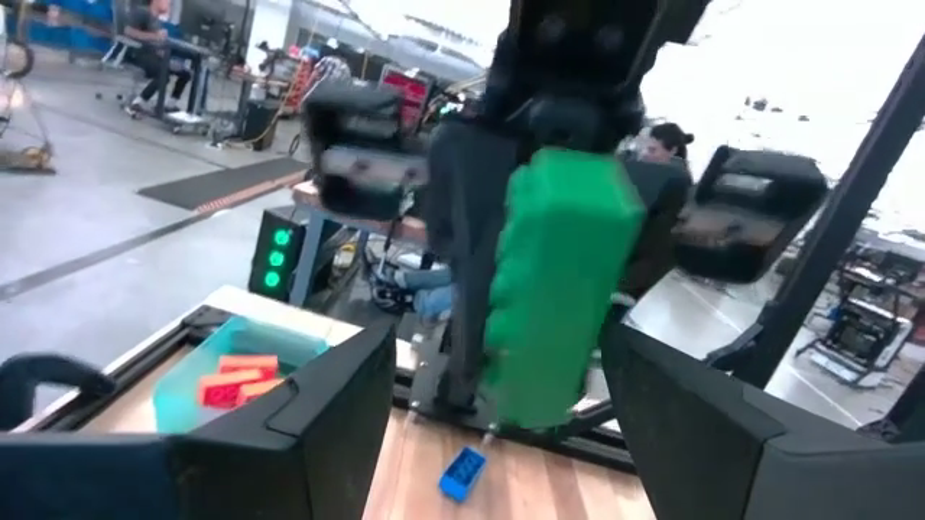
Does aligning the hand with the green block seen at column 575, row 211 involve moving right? Yes
